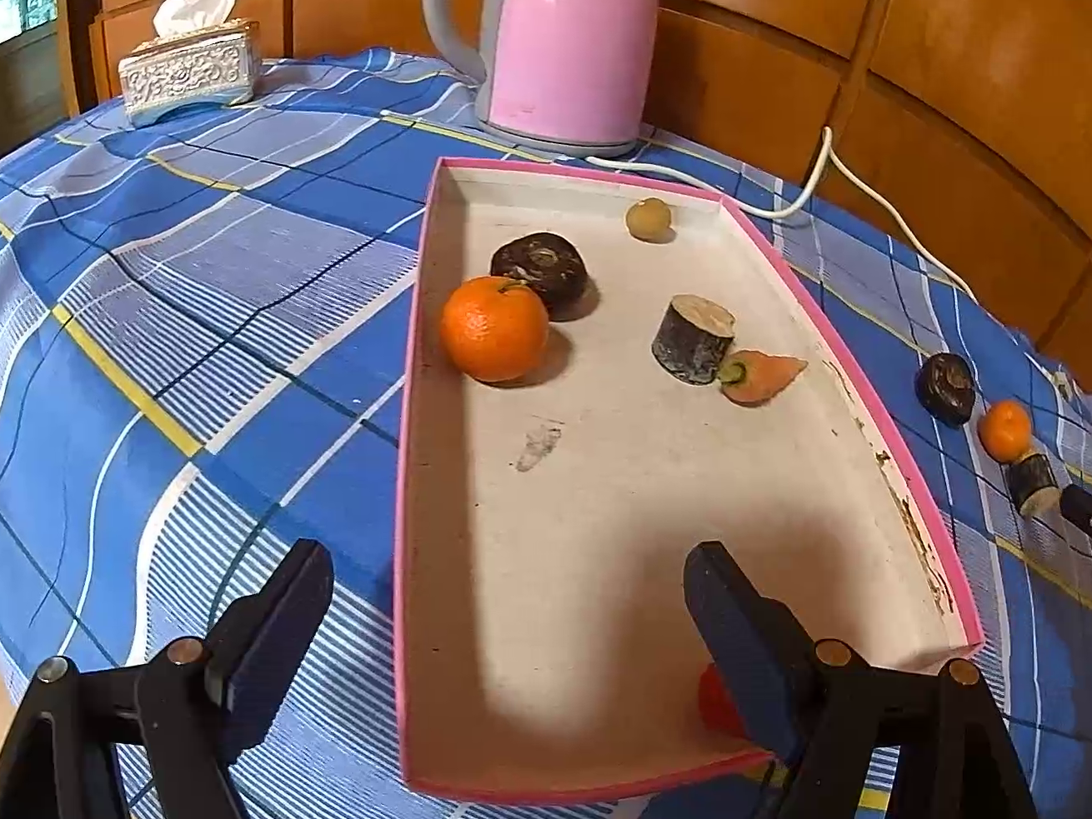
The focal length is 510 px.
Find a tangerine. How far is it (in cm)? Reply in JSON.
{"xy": [495, 329], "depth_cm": 17.4}
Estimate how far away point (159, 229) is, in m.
0.261
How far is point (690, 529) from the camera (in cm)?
16.2
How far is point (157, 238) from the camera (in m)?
0.253
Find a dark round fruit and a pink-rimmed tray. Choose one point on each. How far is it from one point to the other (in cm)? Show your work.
Dark round fruit: at (538, 267), depth ≈ 21.4 cm
Pink-rimmed tray: at (879, 423), depth ≈ 17.6 cm
Gap across the image ≈ 15.9 cm
Depth gap = 21.4 − 17.6 = 3.8 cm
Straight-line distance = √(gap across the image² + depth gap²) = √(15.9² + 3.8²) = 16.3 cm
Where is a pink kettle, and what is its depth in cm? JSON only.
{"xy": [570, 7], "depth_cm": 28.8}
